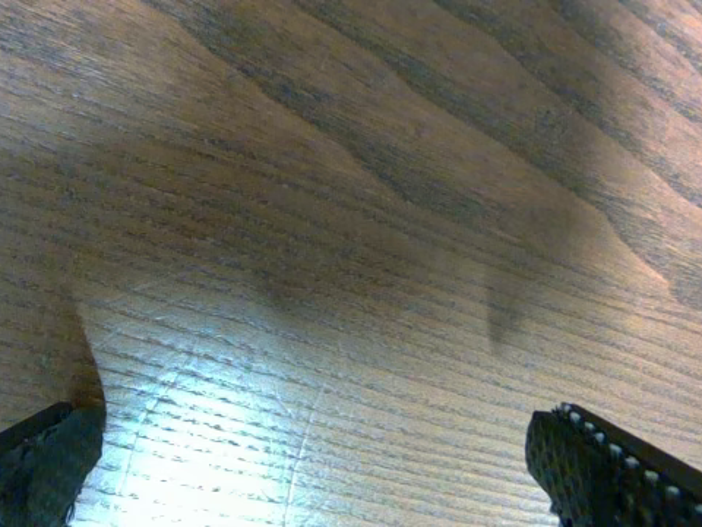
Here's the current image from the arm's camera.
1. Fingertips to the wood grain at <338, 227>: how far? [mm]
~42 millimetres
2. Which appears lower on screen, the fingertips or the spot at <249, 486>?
the spot at <249, 486>
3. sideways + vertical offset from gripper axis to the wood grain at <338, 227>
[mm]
right: 5 millimetres, then up: 35 millimetres
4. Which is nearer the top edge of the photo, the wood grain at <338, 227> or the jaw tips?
the wood grain at <338, 227>
